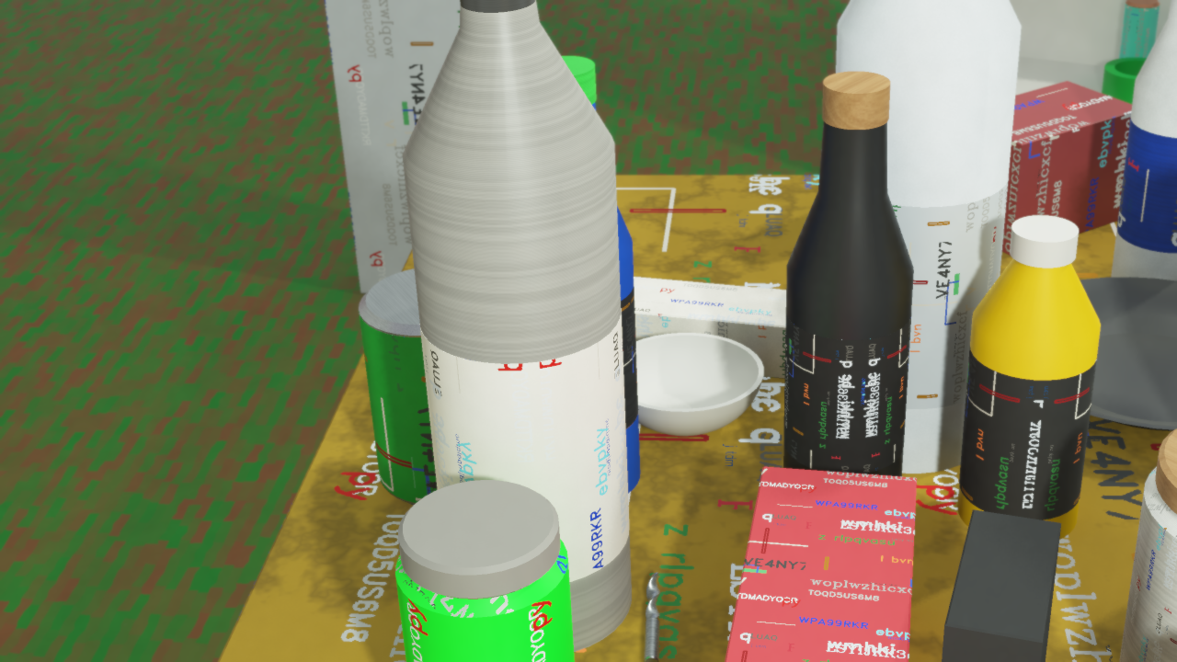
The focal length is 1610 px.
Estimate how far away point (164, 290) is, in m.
2.642
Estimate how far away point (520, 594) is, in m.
0.619
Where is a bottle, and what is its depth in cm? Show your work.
Position in the image: (1030, 382)
Opposite edges: (968, 367), (1093, 382)
Size in the image = sqrt((1093 - 968)^2 + (382 - 367)^2) = 126 px
True size: about 5.8 cm
Depth = focal length * true size / size in the image = 1610 * 5.8 / 126 = 74.1 cm
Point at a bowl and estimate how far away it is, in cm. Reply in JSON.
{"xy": [694, 382], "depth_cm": 93.8}
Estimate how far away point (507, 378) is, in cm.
66.8
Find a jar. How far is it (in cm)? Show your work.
Position in the image: (484, 576)
Opposite edges: (395, 570), (568, 570)
Size in the image = 568 - 395 = 173 px
True size: about 6.9 cm
Depth = focal length * true size / size in the image = 1610 * 6.9 / 173 = 64.2 cm
